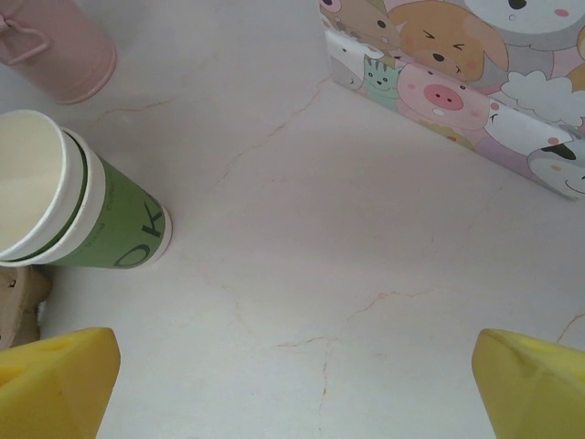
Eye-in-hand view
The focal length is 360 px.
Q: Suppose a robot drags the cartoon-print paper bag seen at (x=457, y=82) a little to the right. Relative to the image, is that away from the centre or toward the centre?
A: away from the centre
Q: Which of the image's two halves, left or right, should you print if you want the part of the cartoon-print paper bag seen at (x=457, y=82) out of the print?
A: left
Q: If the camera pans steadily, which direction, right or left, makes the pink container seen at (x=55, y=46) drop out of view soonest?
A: right
